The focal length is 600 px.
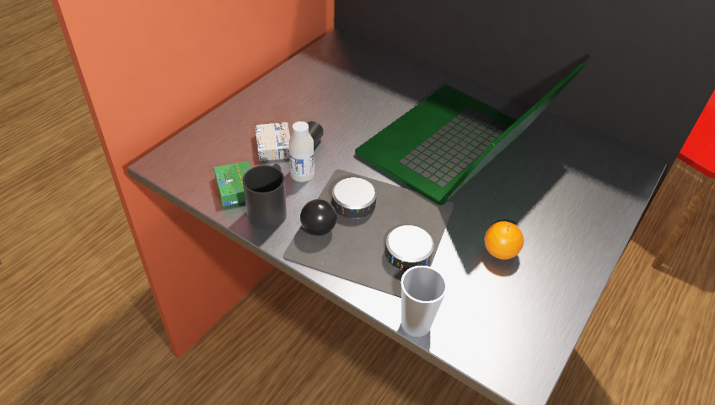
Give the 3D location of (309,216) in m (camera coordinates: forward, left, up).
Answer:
(1.056, 0.084, -0.025)

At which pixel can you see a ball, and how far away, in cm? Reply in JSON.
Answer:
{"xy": [318, 217], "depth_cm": 105.3}

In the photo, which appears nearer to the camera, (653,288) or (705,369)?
(705,369)

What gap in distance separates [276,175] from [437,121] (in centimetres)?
42.4

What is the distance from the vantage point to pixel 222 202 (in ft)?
3.728

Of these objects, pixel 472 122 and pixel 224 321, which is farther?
pixel 224 321

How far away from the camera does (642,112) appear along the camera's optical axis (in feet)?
4.170

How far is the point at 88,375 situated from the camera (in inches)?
67.60

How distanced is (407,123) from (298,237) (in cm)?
39.7

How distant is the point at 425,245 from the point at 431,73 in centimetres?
60.0

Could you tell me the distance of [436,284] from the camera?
0.932 m

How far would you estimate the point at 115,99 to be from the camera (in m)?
1.149

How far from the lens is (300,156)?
1154 mm

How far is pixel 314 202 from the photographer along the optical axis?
3.509 ft

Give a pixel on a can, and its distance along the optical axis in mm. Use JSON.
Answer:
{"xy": [409, 247], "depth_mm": 1043}

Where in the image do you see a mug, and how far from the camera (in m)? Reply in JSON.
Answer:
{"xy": [265, 204], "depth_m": 1.063}

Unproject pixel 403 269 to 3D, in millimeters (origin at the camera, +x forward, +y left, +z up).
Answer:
(1043, -80, -117)

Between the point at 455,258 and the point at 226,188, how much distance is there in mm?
450

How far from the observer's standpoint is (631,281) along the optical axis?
2.039 m

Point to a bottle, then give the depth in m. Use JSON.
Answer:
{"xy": [301, 153], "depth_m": 1.148}

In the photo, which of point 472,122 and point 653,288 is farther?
point 653,288
